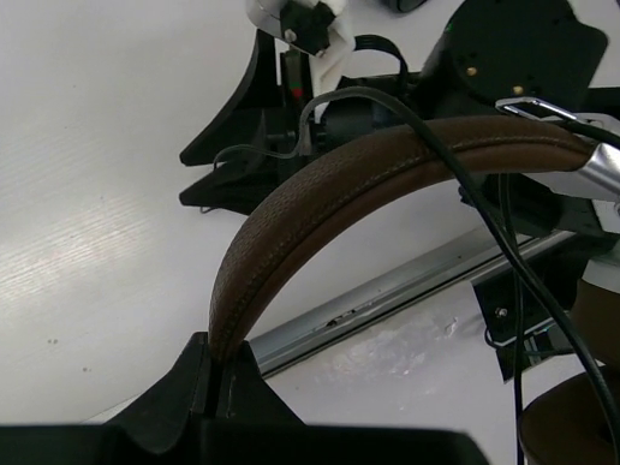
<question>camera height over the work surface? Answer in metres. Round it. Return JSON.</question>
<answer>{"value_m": 0.46}</answer>
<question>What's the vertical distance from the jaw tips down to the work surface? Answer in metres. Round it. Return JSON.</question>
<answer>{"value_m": 0.32}</answer>
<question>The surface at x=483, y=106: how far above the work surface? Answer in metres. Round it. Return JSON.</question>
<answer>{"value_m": 0.27}</answer>
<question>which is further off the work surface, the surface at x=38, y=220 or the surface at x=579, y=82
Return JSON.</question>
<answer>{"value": "surface at x=579, y=82"}</answer>
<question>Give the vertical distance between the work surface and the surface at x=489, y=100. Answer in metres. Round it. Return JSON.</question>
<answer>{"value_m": 0.27}</answer>
